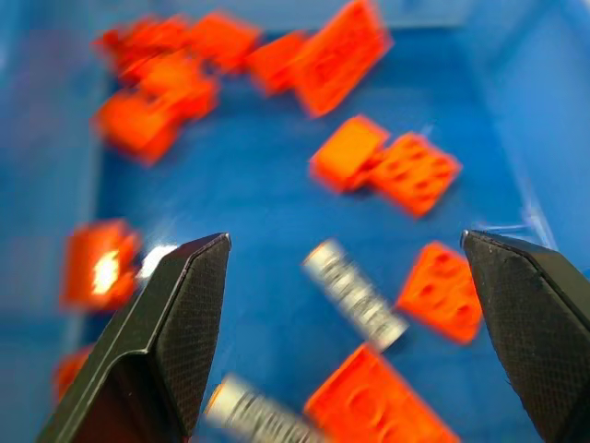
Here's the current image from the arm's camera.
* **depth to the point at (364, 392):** 13 cm.
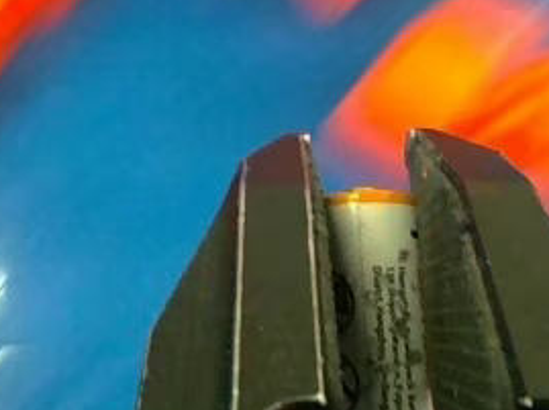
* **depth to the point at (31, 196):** 15 cm.
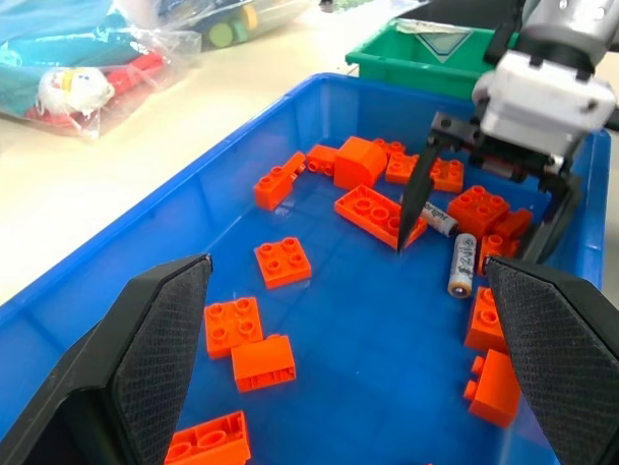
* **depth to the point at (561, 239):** 22 cm.
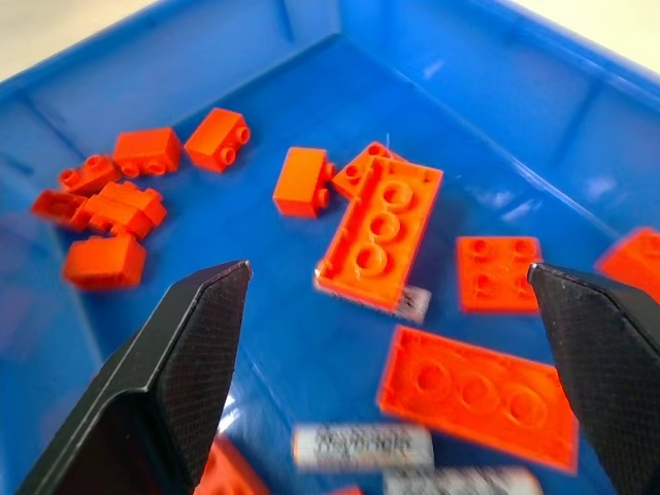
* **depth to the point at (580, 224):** 17 cm.
